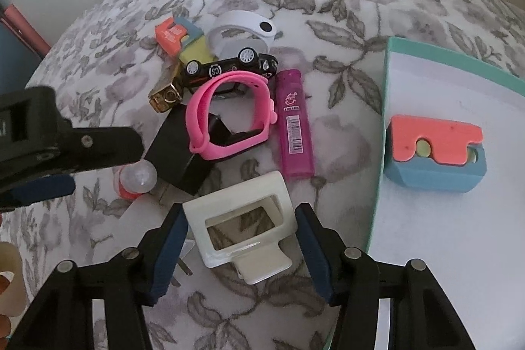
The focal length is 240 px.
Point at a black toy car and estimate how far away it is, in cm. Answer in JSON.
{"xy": [195, 74], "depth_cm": 16.5}
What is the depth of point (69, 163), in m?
0.069
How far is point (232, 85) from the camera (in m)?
0.159
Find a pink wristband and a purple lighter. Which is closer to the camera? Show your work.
Pink wristband: at (197, 112), depth ≈ 12.2 cm
Purple lighter: at (292, 119), depth ≈ 14.5 cm
Depths: 12.2 < 14.5
Closer: pink wristband
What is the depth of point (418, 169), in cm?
9.6
